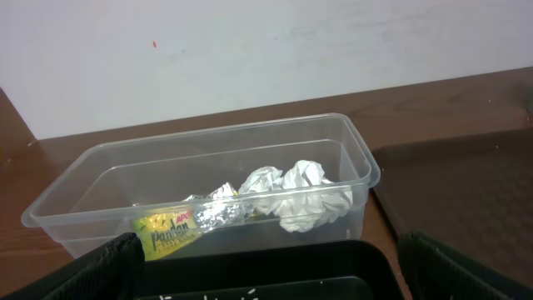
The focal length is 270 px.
Please report the distance between the fingertips and the tub at pixel (200, 162). Tell me briefly.
Measured at the fingertips, my distance to the tub at pixel (200, 162) is 26.7 centimetres.
